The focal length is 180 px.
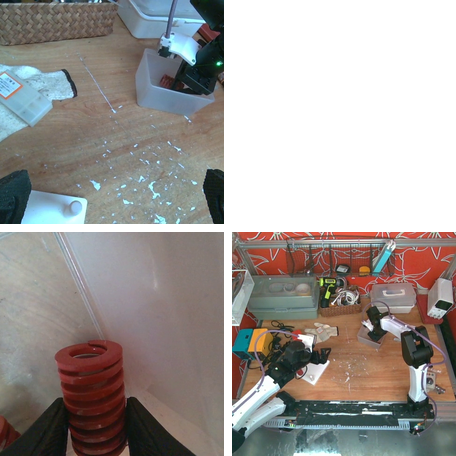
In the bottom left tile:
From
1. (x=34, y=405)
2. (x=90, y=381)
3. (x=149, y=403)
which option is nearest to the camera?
(x=90, y=381)

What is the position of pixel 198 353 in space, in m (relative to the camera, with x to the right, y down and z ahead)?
(0.057, 0.006, 0.123)

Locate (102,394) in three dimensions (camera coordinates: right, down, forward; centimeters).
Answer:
(-0.4, 2.0, 7.2)

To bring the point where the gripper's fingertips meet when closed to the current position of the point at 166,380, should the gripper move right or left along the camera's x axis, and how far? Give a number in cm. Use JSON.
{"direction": "right", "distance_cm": 4.3}

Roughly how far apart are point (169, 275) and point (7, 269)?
81 mm

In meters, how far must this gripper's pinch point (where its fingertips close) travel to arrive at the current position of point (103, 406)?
0.024

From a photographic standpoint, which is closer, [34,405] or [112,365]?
[112,365]

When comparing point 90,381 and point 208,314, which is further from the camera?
point 208,314

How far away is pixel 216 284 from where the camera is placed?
0.363 feet

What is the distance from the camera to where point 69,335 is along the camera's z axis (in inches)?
3.58

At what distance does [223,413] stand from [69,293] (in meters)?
0.147

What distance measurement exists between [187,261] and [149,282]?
0.024 meters

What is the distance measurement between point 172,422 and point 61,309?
11.3 cm

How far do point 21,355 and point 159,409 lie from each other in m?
0.097

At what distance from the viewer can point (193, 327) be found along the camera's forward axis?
4.55 inches

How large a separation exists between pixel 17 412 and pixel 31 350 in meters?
0.037

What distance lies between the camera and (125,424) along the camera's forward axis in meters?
0.087

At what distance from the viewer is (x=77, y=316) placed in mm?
89

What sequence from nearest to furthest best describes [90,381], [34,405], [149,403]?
[90,381]
[34,405]
[149,403]

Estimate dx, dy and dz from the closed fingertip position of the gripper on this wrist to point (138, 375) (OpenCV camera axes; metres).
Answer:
(0.024, -0.013, 0.018)

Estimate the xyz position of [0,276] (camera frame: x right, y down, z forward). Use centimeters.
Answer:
(-4.9, -3.0, 7.4)

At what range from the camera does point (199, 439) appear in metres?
0.150

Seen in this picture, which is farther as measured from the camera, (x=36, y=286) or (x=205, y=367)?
(x=205, y=367)

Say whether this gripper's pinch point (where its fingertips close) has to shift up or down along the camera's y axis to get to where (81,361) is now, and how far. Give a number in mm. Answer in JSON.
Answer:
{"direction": "up", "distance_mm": 26}

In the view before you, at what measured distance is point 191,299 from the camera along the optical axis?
10.9cm

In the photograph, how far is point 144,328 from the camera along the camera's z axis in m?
0.105

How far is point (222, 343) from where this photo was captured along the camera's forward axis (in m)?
0.127
